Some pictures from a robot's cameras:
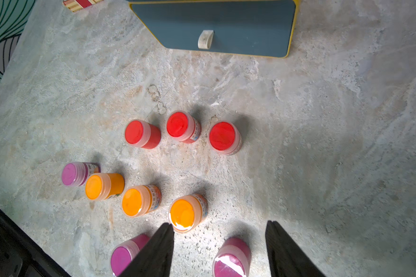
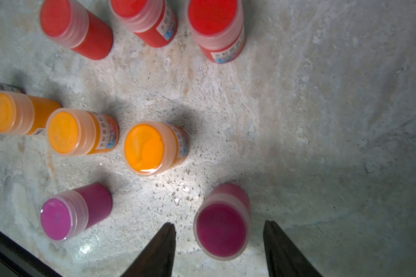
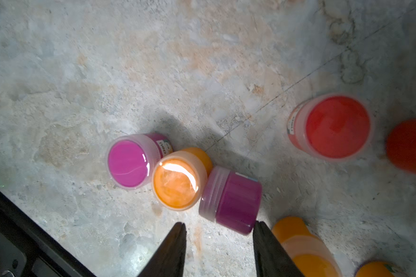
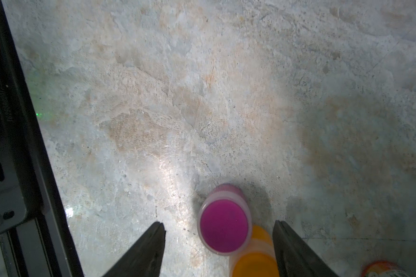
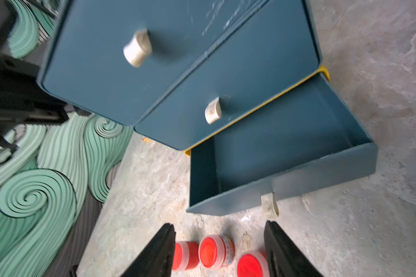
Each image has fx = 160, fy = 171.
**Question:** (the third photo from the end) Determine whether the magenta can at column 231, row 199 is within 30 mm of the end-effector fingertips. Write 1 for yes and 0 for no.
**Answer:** 1

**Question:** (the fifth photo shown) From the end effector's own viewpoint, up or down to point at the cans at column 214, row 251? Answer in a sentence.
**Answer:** The gripper should go down.

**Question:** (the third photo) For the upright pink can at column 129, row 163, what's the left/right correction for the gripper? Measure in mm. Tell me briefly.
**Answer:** 56 mm to the left, more or less.

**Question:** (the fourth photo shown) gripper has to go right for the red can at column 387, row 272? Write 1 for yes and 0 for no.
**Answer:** 1

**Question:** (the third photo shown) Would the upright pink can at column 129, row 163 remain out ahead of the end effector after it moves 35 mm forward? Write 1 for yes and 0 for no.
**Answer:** 0

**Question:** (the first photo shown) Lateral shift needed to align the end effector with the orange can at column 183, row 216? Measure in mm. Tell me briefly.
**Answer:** Best guess: 34 mm to the left.

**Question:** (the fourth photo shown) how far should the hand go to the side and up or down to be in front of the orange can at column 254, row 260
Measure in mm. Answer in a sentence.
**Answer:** You'd go 22 mm to the right and 14 mm down.

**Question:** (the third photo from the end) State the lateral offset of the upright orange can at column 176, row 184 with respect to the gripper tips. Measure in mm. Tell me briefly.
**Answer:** 25 mm to the left.

